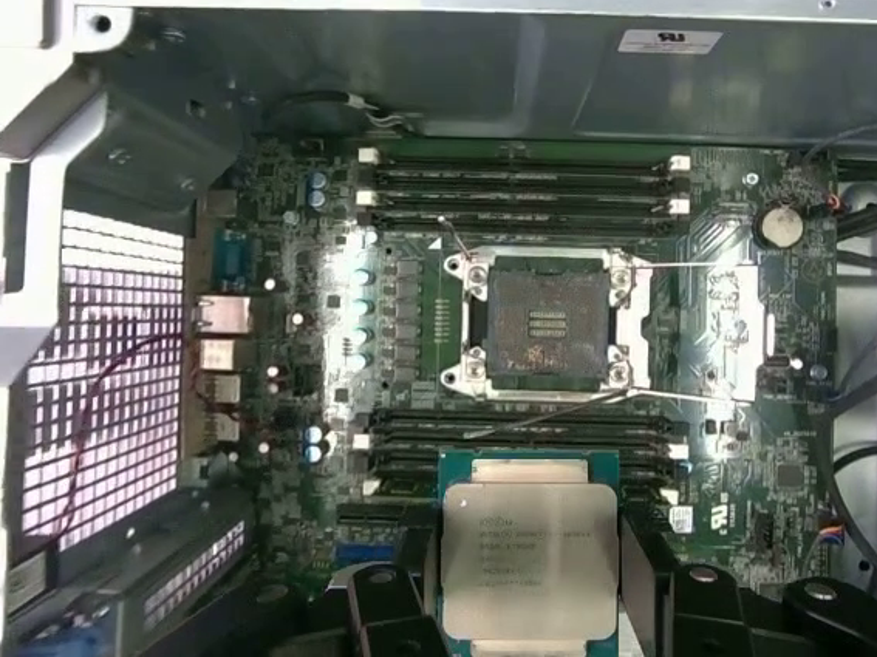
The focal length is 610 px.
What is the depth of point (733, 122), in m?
0.27
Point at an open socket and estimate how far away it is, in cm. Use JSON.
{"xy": [545, 323], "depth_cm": 30.1}
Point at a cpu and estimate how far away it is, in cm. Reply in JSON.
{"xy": [529, 543], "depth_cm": 14.4}
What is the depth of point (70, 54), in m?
0.16
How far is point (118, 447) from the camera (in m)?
0.22
